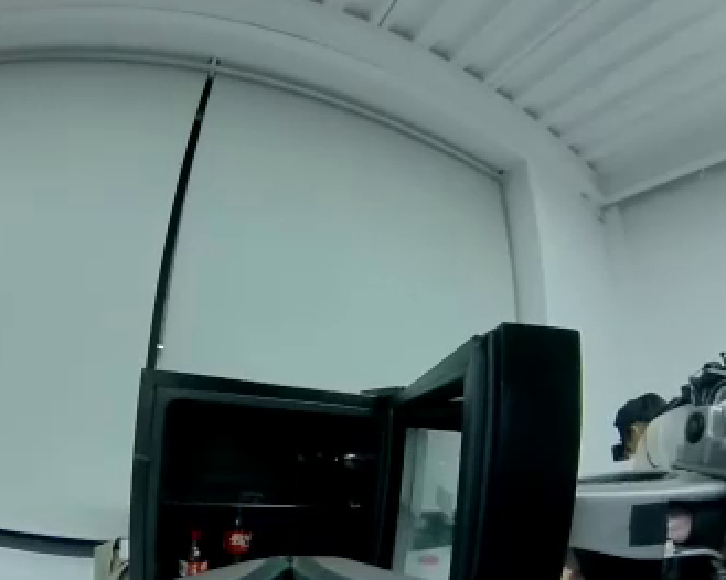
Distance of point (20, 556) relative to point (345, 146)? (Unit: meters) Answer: Close to 2.232 meters.
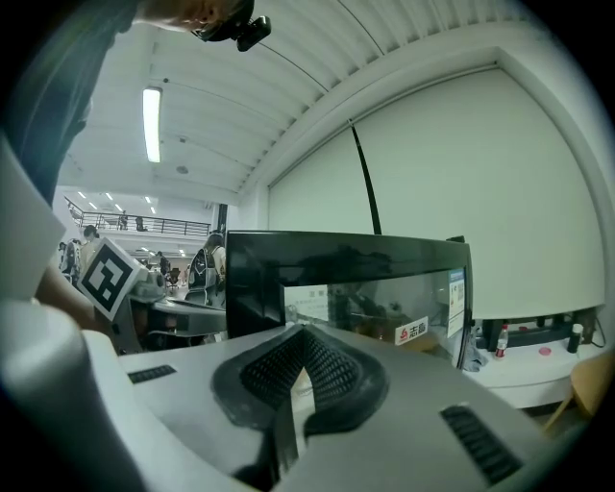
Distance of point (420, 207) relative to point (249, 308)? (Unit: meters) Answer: Close to 1.192 meters.
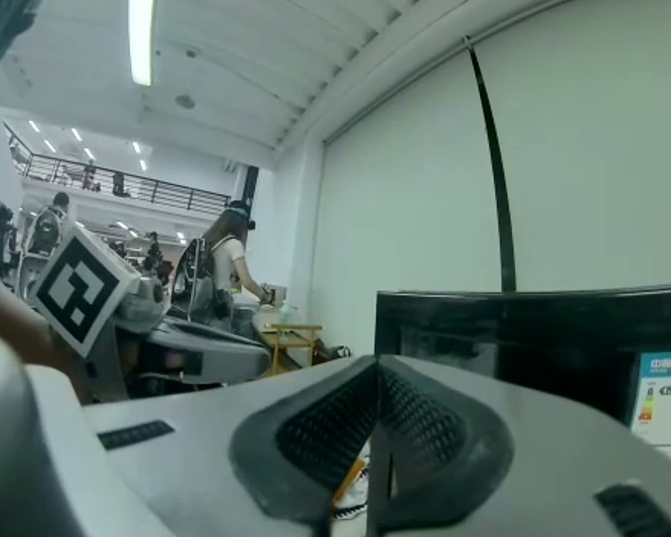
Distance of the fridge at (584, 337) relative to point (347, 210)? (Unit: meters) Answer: Close to 1.769 meters.
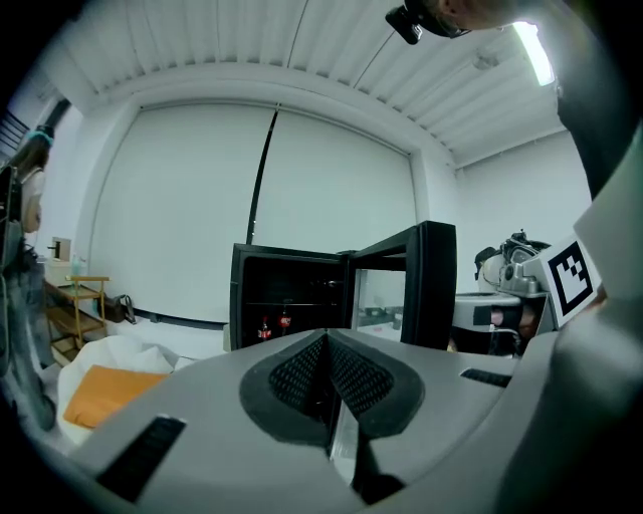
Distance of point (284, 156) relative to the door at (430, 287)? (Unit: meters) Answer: Close to 1.490 meters.
